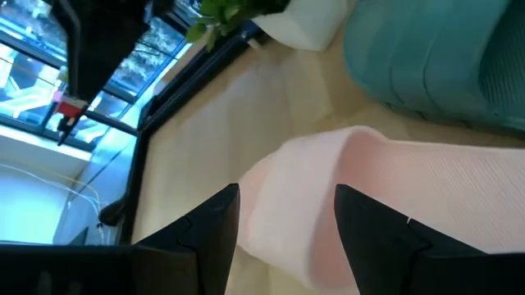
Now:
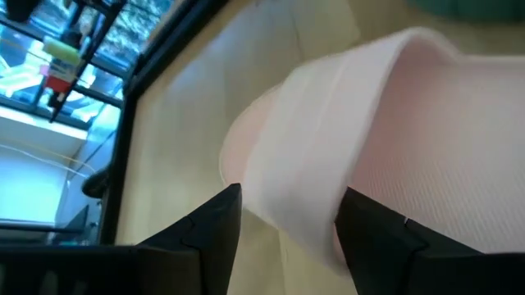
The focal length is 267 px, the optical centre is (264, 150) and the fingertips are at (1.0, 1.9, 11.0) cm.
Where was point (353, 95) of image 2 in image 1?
[316, 171]
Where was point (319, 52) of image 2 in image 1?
[303, 119]
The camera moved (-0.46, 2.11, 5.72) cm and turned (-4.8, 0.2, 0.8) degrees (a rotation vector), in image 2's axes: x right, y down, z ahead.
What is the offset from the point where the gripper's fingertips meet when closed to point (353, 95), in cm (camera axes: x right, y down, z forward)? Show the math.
Same point in image 1: (316, 171)
Lens distortion: small
Corrected for the turn = (316, 171) rotated by (4.8, -0.2, -0.8) degrees = (315, 148)
Disparity in y = 148 - 95 = 53 px
Pixels from centre = 148 - 150 = -2 px
Depth = (focal length * move down - pixels from centre * move ahead) / disparity = (267 * 2.11 - (-2) * 5.72) / 53 = (563.37 - (-11.44)) / 53 = 574.81 / 53 = 10.8 cm
Right of the camera = (x - centre x) * depth / focal length = (353 - 264) * 10.8 / 267 = 3.6 cm
Down from the camera = (y - centre y) * depth / focal length = (95 - 150) * 10.8 / 267 = -2.2 cm
From the fingertips = (right, down, depth) - fingertips = (3.6, -2.2, 10.8) - (1.0, 1.9, 11.0) = (2.6, -4.1, -0.2) cm
Would closing now pinch that exact spot? no
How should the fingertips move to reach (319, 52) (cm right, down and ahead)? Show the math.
Same point in image 1: (303, 119)
Lens distortion: small
Corrected for the turn = (303, 119) rotated by (4.8, -0.2, -0.8) degrees = (302, 96)
Disparity in y = 96 - 52 = 44 px
Pixels from centre = 96 - 150 = -54 px
Depth = (focal length * move down - pixels from centre * move ahead) / disparity = (267 * 2.11 - (-54) * 5.72) / 44 = (563.37 - (-308.88)) / 44 = 872.25 / 44 = 19.8 cm
Right of the camera = (x - centre x) * depth / focal length = (319 - 264) * 19.8 / 267 = 4.1 cm
Down from the camera = (y - centre y) * depth / focal length = (52 - 150) * 19.8 / 267 = -7.3 cm
From the fingertips = (right, down, depth) - fingertips = (4.1, -7.3, 19.8) - (1.0, 1.9, 11.0) = (3.1, -9.2, 8.8) cm
Would closing now pinch that exact spot? no
